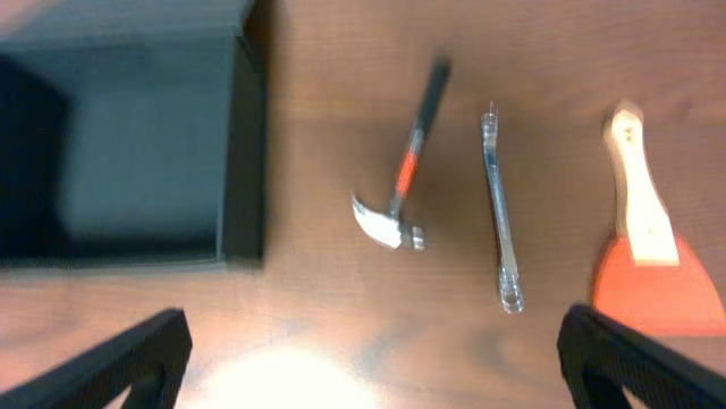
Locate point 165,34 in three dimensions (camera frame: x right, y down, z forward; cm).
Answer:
(-15.3, -13.2, 28.6)

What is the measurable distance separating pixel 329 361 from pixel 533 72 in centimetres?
31.4

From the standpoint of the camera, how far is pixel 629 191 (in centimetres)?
30.0

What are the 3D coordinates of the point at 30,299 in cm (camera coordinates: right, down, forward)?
(-28.0, 8.2, 31.0)

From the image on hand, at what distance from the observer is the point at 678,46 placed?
343mm

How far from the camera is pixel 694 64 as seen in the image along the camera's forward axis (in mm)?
338

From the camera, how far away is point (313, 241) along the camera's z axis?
1.024 ft

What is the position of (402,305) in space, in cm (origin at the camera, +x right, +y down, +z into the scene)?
(3.4, 8.2, 29.7)

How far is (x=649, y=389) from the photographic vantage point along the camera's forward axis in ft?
0.21

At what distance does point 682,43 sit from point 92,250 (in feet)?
1.87

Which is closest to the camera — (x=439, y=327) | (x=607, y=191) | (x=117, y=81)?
(x=439, y=327)

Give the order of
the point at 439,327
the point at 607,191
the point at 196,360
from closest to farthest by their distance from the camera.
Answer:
the point at 196,360 < the point at 439,327 < the point at 607,191

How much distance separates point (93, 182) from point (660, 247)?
486 millimetres

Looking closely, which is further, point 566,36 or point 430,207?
point 566,36

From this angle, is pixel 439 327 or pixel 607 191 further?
pixel 607 191

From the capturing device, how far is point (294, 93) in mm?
347

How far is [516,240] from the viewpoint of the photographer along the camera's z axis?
306 mm

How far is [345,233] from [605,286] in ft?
0.69

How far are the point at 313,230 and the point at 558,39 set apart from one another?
0.29 m

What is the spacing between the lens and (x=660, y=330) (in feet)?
0.92

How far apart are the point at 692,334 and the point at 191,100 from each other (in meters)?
0.47

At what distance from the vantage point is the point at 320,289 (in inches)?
11.90

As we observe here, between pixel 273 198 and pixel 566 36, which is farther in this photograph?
pixel 566 36
